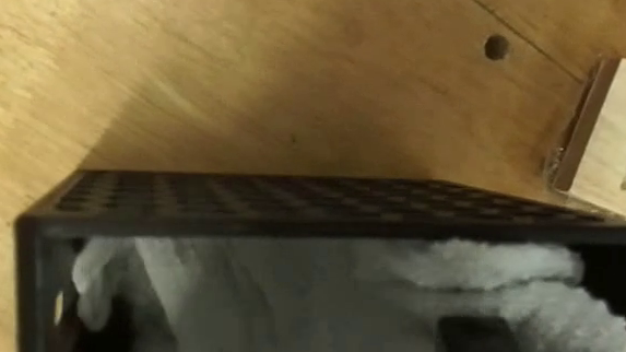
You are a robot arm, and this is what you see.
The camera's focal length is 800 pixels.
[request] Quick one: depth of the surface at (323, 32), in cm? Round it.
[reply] About 29 cm.
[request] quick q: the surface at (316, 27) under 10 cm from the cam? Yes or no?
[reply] No.
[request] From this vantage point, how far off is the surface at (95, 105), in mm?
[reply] About 277 mm.
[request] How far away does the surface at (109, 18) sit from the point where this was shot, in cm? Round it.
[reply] About 28 cm.
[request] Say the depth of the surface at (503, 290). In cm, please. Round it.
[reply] About 17 cm.
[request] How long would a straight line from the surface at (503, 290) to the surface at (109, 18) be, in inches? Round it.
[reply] About 7 in.
